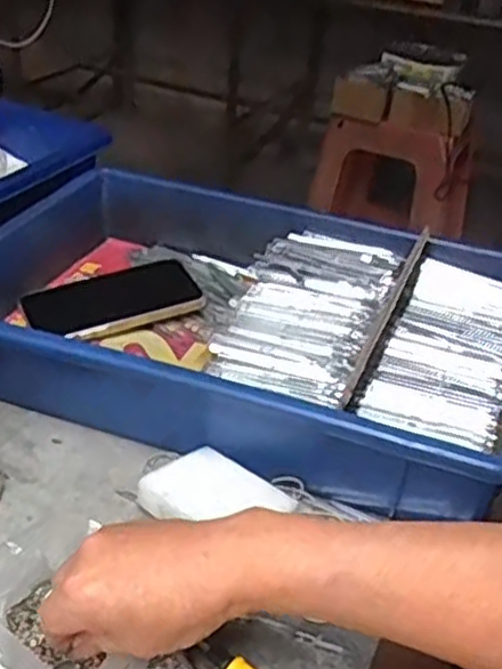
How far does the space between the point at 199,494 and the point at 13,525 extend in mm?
119

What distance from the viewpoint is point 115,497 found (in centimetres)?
50.6

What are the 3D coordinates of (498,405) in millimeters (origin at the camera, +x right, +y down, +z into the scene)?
(164, 48, 526)

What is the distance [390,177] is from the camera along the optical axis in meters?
1.76

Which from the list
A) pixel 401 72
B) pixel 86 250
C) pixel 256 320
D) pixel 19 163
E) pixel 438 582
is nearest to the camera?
pixel 438 582

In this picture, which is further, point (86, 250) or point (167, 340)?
point (86, 250)

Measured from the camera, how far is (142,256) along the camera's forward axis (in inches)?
29.78

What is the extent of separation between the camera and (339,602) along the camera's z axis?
342 millimetres

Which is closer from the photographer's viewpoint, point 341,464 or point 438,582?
point 438,582

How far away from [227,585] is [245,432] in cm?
17.0

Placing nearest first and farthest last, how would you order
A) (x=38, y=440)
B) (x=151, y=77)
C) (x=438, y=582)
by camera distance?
(x=438, y=582) → (x=38, y=440) → (x=151, y=77)

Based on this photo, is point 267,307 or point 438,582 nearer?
point 438,582

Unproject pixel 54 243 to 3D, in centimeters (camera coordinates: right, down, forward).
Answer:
(-18.2, -8.3, 74.4)

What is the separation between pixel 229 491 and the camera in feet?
1.58

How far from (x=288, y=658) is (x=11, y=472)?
22.3 cm

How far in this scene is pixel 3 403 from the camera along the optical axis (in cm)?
57.4

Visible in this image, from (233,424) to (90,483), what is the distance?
10.3cm

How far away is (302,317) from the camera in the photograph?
60.5 centimetres

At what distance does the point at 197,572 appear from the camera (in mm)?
349

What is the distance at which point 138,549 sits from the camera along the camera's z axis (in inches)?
14.15

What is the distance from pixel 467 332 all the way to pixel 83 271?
0.35 meters

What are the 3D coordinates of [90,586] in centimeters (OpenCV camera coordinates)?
(-7.2, 11.3, 34.7)

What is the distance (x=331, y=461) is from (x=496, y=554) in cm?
17.3
